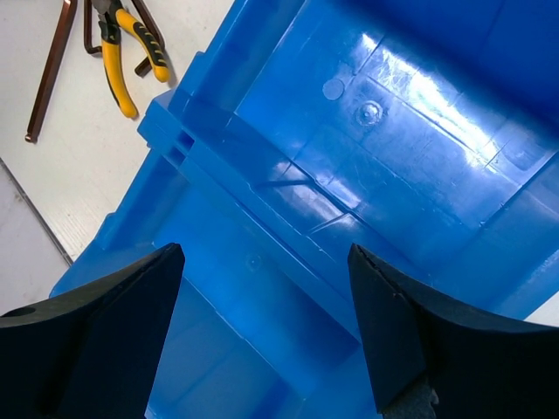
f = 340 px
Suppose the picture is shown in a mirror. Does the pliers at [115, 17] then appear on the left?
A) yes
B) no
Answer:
B) no
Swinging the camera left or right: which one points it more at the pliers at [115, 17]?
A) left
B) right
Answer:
A) left
